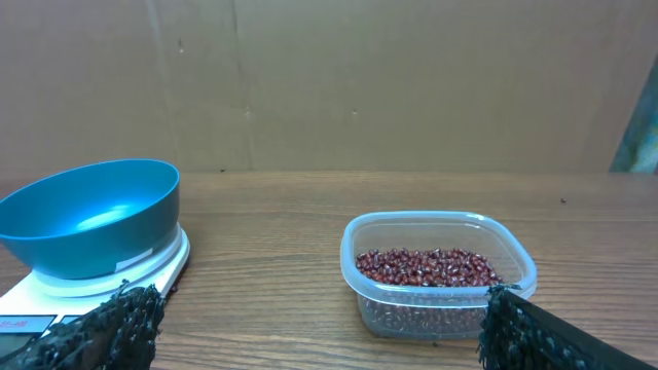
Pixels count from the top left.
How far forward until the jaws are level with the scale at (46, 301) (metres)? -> About 0.165 metres along the axis.
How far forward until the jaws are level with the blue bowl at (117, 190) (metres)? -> About 0.300 metres along the axis.
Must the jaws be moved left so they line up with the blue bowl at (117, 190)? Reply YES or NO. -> YES
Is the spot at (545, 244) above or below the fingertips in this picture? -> The spot at (545, 244) appears above the fingertips in the picture.
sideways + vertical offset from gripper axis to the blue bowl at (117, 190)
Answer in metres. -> The gripper should go 0.262 metres left and 0.109 metres down.
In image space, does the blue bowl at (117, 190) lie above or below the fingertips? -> The blue bowl at (117, 190) appears above the fingertips in the picture.
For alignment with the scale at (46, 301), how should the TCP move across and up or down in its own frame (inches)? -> In the tool frame, pointing the fingers straight at the scale at (46, 301) calls for a shift of 10.5 inches left and 6.3 inches down.
